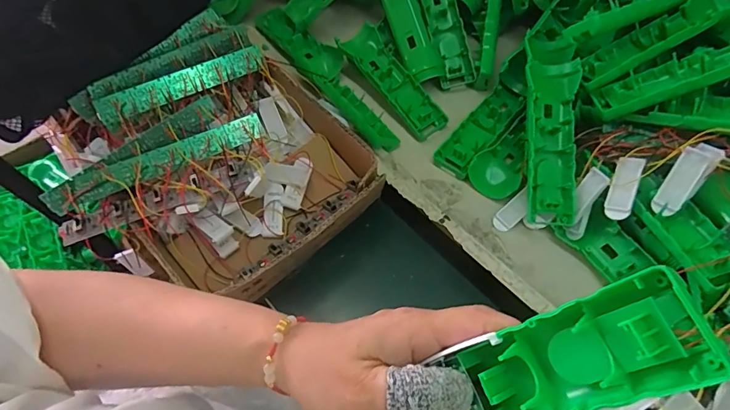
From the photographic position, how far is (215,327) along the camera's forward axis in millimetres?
252

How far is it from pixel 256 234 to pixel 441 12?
0.33m

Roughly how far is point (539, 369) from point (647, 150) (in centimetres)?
26.4

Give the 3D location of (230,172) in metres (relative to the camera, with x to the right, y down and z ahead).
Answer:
(-0.120, -0.029, 0.403)

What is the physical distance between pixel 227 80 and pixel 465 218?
280mm

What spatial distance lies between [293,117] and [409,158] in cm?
13.6

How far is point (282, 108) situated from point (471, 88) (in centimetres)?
21.8

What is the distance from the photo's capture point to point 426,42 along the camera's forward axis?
0.50 m

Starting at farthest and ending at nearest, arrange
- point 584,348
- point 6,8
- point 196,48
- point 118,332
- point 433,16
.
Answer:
1. point 433,16
2. point 196,48
3. point 6,8
4. point 118,332
5. point 584,348

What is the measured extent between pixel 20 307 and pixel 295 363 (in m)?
0.14

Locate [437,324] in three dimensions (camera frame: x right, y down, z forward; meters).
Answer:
(0.035, 0.058, 0.217)

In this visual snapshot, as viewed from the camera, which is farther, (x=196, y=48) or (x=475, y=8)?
(x=475, y=8)

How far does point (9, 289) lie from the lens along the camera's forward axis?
229mm

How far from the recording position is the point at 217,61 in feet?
1.49

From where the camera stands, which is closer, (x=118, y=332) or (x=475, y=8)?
(x=118, y=332)

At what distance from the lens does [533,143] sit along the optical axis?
16.17 inches

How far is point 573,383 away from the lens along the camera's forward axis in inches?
7.47

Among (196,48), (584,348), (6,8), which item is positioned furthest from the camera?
(196,48)

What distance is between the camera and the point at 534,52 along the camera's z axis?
469mm

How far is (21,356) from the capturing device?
0.23 m

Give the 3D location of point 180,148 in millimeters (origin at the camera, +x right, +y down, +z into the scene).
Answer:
(-170, -53, 416)

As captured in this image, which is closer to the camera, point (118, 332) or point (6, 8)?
point (118, 332)

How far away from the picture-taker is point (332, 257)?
46.0cm
